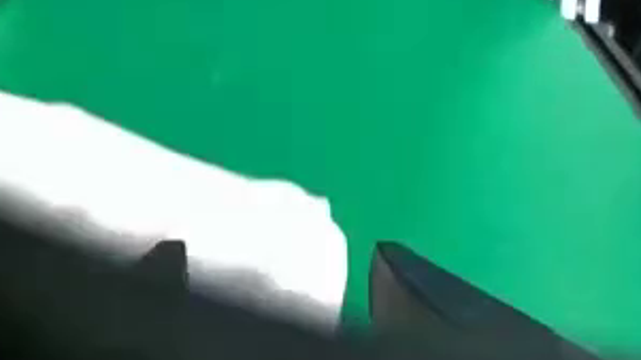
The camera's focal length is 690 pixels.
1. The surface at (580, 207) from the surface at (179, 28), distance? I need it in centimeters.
16.3 cm
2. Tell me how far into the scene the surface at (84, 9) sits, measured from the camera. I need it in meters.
0.275 m
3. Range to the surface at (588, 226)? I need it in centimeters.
24.3 cm
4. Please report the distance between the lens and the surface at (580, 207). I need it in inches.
9.8 in
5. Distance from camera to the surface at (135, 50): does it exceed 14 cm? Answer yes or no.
yes
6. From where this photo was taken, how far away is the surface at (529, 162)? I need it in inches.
10.3 in
